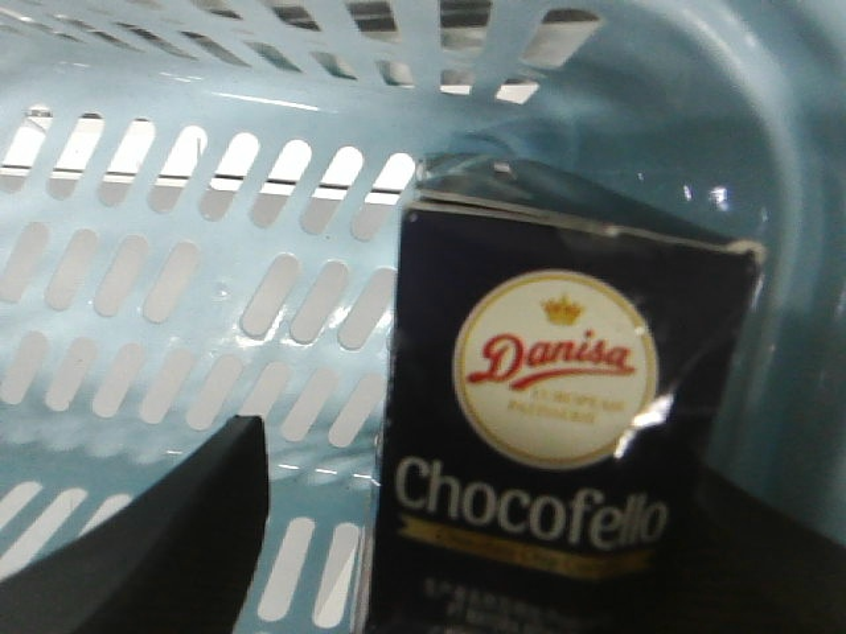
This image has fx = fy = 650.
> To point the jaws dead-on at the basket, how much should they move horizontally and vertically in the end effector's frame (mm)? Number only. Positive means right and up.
[-71, +36]
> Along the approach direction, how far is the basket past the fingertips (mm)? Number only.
121
